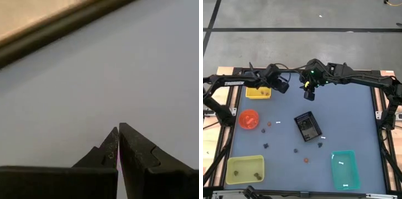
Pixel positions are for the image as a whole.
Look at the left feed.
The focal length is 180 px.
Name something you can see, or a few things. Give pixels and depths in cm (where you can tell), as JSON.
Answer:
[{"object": "tiny purple trinket", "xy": [118, 157]}, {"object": "dark frame rail", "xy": [2, 55], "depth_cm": 17.6}]

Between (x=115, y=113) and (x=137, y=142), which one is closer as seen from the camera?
(x=137, y=142)

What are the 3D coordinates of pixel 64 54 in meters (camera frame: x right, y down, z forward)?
(-0.039, -0.050, 0.197)

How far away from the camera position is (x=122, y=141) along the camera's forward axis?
86 millimetres

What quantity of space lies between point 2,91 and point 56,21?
92 millimetres

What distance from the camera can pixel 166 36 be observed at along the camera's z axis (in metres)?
0.219

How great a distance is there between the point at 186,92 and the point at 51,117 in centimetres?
14.8

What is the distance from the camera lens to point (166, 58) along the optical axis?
210 mm

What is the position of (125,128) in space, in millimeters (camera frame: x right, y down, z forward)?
(14, 16, 98)

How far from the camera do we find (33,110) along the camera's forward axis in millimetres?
177

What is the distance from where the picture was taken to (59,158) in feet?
0.546

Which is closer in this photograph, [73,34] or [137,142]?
[137,142]

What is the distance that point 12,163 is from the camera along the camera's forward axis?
0.528 ft

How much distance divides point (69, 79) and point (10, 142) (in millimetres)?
84

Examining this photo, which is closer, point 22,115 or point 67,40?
point 22,115

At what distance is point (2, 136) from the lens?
16.7 cm

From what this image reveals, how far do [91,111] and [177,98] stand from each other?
3.75 inches

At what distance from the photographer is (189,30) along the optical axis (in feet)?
0.740
